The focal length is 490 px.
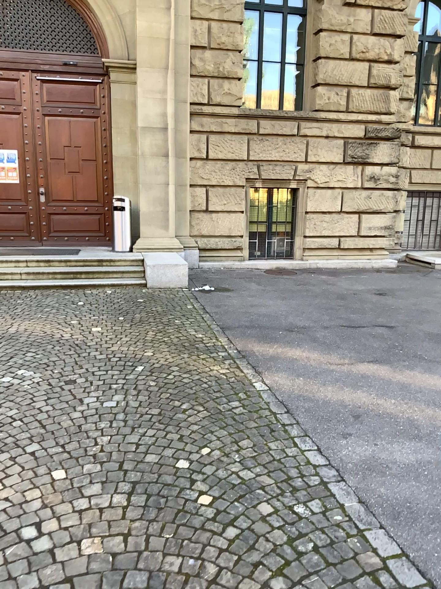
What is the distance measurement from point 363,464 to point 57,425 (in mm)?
2038

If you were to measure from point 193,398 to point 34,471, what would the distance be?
135 centimetres

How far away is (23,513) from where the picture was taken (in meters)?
2.50

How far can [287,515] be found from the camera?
2.51 m

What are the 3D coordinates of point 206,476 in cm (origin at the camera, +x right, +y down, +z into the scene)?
(-7, 109, 284)

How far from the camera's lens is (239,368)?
14.7ft

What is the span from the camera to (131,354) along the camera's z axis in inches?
187

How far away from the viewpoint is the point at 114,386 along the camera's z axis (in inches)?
159

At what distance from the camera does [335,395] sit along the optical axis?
394 centimetres

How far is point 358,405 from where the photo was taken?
378 centimetres

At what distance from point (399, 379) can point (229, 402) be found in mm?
1572

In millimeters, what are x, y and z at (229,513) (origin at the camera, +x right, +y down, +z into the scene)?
(52, 1159, 2520)

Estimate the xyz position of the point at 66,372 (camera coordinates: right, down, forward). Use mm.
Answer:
(-1338, 740, 4273)

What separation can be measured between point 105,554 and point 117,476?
23.9 inches

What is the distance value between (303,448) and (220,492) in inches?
28.0

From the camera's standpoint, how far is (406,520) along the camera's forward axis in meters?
2.49

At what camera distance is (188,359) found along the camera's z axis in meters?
4.66
